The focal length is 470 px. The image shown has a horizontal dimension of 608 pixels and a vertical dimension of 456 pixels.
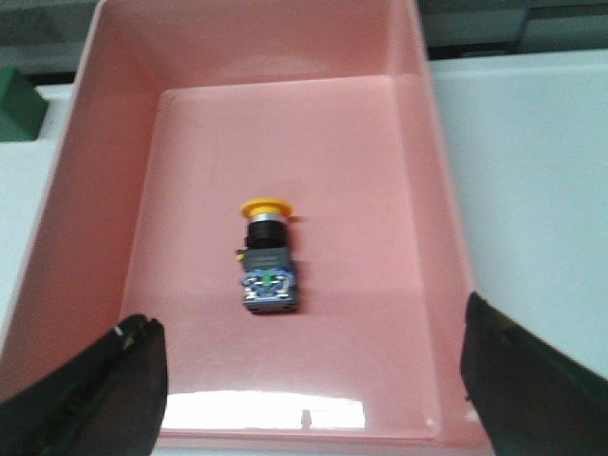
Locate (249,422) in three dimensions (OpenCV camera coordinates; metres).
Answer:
(-0.032, 0.128, 0.295)

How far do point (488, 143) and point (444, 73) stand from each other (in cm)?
8.6

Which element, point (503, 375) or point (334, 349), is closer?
point (503, 375)

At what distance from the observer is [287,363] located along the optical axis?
12.29 inches

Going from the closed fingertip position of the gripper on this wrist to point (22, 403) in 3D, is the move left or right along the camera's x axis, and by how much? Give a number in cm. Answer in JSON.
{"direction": "left", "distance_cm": 4.8}

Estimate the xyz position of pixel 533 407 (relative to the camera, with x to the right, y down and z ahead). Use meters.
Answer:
(0.041, 0.034, 0.084)

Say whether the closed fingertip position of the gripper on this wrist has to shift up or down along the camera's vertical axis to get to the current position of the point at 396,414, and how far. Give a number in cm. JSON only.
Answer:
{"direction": "down", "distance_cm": 8.9}

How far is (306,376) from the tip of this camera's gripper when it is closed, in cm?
20.3

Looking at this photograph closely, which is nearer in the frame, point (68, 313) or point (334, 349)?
point (68, 313)

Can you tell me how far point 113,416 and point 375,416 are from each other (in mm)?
231

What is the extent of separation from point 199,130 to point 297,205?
4.77 inches

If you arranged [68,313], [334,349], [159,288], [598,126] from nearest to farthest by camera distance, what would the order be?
1. [68,313]
2. [334,349]
3. [159,288]
4. [598,126]

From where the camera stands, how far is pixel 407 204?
1.190ft

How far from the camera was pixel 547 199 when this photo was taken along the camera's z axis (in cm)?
35.8

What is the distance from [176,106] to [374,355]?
0.934ft

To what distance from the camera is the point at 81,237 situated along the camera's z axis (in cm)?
30.5

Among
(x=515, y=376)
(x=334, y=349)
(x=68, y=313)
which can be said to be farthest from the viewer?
(x=334, y=349)

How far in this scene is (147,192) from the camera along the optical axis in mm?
393

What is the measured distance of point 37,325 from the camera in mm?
262

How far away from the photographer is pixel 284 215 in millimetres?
348

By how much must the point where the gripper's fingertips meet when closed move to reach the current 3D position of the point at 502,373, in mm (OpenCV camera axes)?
(37, 0, -22)

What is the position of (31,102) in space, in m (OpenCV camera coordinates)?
(-0.246, -0.105, 0.432)

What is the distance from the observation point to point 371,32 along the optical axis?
386mm

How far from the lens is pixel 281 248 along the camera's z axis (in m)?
0.323

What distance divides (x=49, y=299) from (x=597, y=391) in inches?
10.87

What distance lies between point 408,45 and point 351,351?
0.715ft

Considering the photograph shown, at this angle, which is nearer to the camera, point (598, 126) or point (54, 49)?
point (598, 126)
